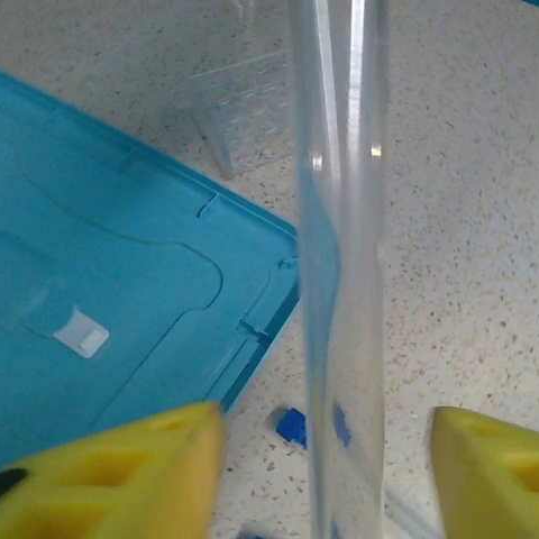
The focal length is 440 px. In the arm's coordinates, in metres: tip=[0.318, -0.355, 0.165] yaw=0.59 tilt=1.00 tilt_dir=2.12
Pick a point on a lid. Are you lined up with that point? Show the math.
Lid: at (128, 289)
Spot straight below the gripper: (308, 484)
Error right in the image: about -0.111 m
Error up in the image: about 0.104 m
Image right, in the arm's axes = (cos(yaw), sin(yaw)) = (cos(0.59), sin(0.59)) = (0.831, 0.556)
Image up, in the arm's axes = (-sin(yaw), cos(yaw)) = (-0.556, 0.831)
Move = error right * image right + error up * image up = -0.111 * (0.831, 0.556) + 0.104 * (-0.556, 0.831) = (-0.150, 0.025) m
Goal = tip + move = (0.318, -0.355) + (-0.150, 0.025) = (0.168, -0.330) m
Distance to move = sqrt((-0.150)^2 + 0.025^2) = 0.152 m
Lined up (within 0.02 m)? 0.152 >= 0.02, so no
